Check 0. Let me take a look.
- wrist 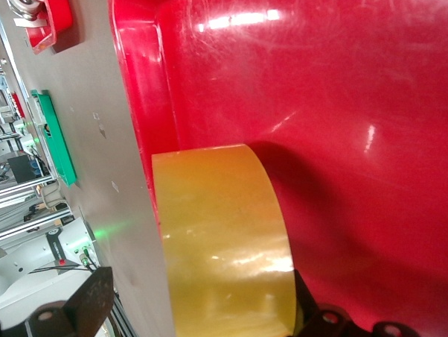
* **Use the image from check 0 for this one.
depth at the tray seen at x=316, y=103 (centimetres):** 13.0
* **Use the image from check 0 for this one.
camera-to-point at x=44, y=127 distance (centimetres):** 94.5
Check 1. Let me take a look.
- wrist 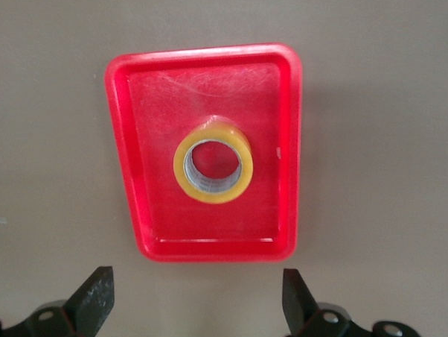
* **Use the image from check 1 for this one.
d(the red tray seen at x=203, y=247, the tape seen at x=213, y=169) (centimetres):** 14.2
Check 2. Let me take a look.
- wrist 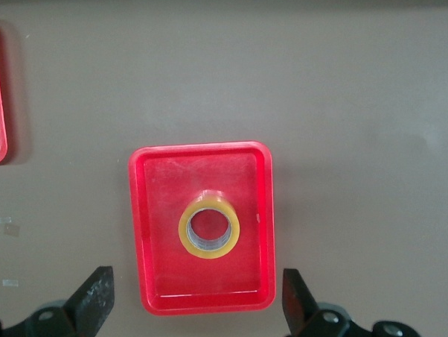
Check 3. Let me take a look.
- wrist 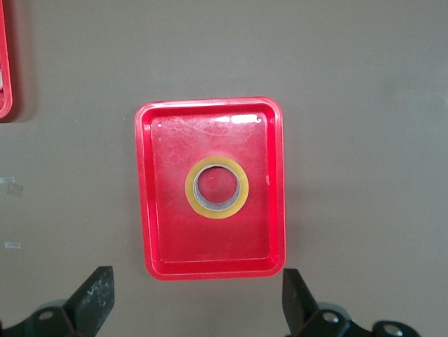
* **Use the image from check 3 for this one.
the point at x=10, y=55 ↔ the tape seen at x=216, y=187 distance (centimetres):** 46.3
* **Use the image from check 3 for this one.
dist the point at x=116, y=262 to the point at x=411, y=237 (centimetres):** 58.7
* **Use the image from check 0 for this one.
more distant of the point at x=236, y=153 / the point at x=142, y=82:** point at x=142, y=82
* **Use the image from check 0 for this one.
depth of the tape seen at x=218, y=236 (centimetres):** 11.1
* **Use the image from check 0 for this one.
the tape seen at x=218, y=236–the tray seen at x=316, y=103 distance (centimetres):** 7.3
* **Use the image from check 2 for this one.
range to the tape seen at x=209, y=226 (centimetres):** 57.6
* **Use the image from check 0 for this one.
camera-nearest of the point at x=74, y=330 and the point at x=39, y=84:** point at x=74, y=330
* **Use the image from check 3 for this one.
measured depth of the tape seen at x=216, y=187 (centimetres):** 55.6
